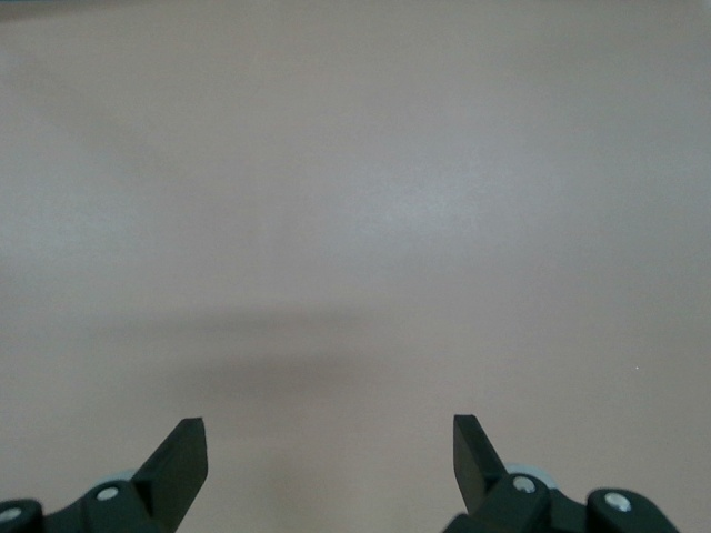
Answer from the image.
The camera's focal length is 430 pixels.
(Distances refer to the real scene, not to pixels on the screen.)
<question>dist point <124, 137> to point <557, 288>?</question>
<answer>26.9 in.</answer>
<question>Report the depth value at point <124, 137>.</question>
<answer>25.1 in.</answer>
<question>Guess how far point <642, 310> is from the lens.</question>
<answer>24.9 in.</answer>
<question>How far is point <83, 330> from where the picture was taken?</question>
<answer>26.0 in.</answer>
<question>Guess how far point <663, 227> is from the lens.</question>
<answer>24.6 in.</answer>
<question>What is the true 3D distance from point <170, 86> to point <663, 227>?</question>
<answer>29.8 in.</answer>
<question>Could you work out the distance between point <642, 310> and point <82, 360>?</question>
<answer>33.7 in.</answer>
